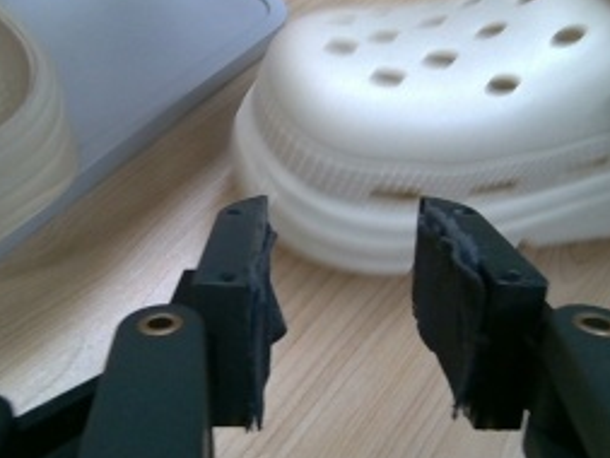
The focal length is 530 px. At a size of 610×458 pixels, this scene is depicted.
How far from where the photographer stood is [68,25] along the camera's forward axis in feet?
0.803

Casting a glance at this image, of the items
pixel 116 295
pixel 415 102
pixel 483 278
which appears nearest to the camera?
pixel 483 278

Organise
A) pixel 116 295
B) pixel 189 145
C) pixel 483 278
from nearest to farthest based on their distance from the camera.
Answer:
pixel 483 278 < pixel 116 295 < pixel 189 145

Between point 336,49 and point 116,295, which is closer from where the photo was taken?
point 336,49

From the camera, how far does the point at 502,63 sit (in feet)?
0.538

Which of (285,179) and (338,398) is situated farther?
(338,398)

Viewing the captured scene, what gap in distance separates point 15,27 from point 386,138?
12.4 centimetres

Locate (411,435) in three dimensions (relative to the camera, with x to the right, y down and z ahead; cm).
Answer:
(3.9, 7.7, 19.5)

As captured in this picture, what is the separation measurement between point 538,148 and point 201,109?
0.498 feet

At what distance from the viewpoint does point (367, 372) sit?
203mm

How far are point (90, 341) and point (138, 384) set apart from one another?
0.444 feet

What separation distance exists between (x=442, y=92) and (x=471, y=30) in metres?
0.035

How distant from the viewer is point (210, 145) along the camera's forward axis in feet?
0.789

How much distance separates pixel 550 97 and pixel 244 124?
99 millimetres

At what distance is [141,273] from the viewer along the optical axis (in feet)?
0.659

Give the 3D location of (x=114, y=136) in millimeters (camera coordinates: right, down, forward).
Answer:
(-80, -39, 218)

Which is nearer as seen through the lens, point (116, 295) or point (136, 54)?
point (116, 295)

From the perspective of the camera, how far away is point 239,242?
0.089m

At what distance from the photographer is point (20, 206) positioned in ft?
0.544

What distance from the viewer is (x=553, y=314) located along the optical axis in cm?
7.4

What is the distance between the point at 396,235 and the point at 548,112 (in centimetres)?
6.0

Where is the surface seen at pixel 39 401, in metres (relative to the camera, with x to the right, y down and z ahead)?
(-0.088, 0.057, 0.170)

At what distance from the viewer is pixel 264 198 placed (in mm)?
115
